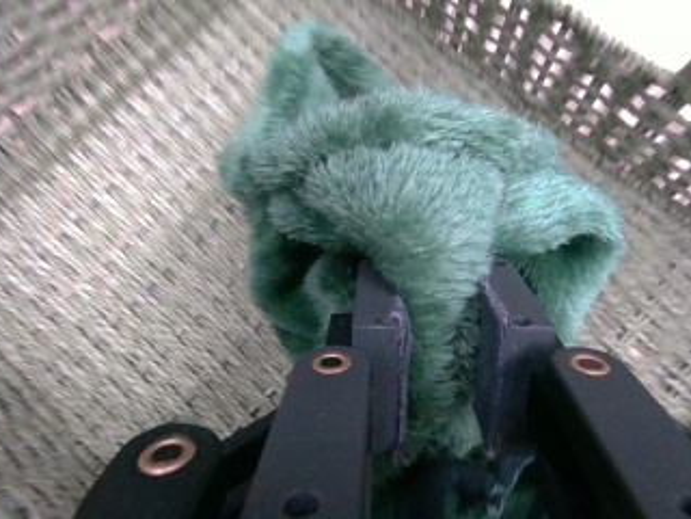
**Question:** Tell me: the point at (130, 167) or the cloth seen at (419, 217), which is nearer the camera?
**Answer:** cloth seen at (419, 217)

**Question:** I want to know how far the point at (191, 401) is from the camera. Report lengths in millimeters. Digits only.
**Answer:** 218

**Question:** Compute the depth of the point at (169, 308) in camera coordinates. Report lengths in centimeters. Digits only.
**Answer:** 22.8

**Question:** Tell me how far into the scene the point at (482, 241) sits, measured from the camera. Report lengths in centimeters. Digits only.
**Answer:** 8.9

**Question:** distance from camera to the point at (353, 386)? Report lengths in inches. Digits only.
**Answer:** 2.6

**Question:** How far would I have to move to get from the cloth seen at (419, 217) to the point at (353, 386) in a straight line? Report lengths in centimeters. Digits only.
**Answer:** 3.6

